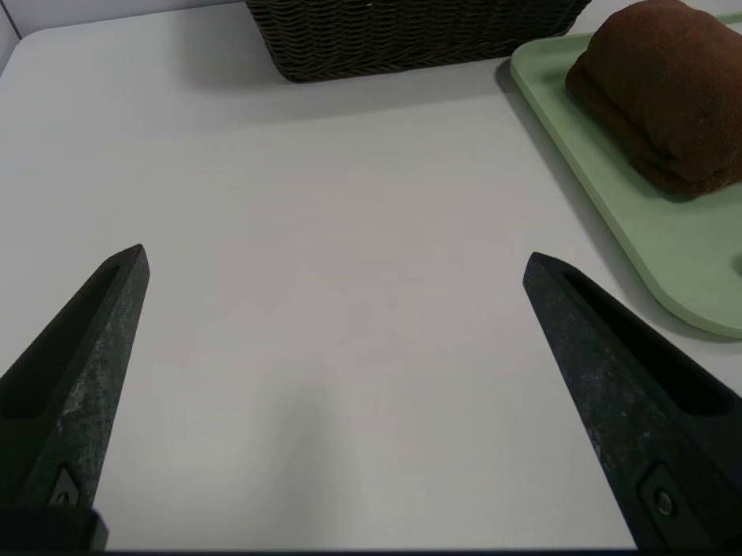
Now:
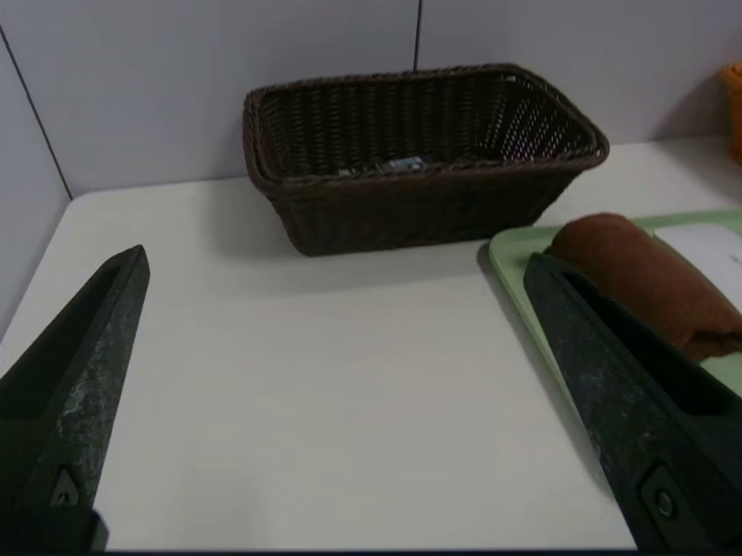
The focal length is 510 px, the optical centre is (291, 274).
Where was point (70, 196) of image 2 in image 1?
[18, 35]
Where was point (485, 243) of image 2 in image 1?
[507, 59]
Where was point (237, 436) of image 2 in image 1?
[217, 273]
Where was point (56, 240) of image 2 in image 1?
[5, 82]
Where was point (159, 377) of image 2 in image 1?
[127, 218]
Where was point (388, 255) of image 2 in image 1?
[391, 78]
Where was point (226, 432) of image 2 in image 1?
[205, 270]
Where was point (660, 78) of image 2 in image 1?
out of view
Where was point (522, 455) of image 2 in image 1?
hidden
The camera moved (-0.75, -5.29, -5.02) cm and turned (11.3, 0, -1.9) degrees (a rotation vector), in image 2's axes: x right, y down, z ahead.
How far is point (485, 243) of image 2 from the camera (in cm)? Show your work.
Same point in image 1: (507, 59)
Lens distortion: small
Corrected for the turn = (507, 59) rotated by (-11.3, 0, 1.9) degrees = (499, 176)
Parallax in y = 176 - 243 = -67 px
Pixels from centre = 176 - 274 = -98 px
Depth = (focal length * move down - pixels from centre * move ahead) / parallax = (510 * (-5.29) - (-98) * (-5.02)) / (-67) = (-2697.9 - 491.96) / (-67) = -3189.86 / (-67) = 47.6 cm
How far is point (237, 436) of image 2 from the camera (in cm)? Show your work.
Same point in image 1: (217, 273)
Lens distortion: small
Corrected for the turn = (217, 273) rotated by (-11.3, 0, 1.9) degrees = (214, 372)
Parallax in y = 372 - 436 = -64 px
Pixels from centre = 372 - 274 = 98 px
Depth = (focal length * move down - pixels from centre * move ahead) / parallax = (510 * (-5.29) - 98 * (-5.02)) / (-64) = (-2697.9 - (-491.96)) / (-64) = -2205.94 / (-64) = 34.5 cm
